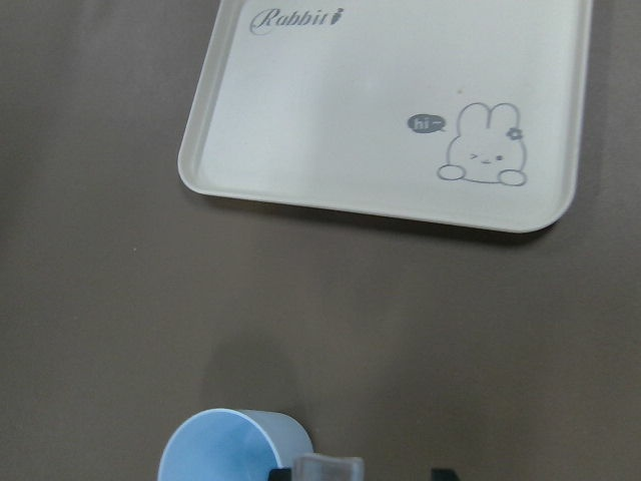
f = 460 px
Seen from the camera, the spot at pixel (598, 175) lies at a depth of 30.9 centimetres.
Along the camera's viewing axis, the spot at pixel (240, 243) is 37.6 centimetres out.
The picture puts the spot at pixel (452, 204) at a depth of 33.1 centimetres.
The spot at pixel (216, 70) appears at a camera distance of 42.2 centimetres.
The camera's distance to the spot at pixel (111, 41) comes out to 47.7 centimetres.
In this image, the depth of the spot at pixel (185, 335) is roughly 37.0 centimetres.
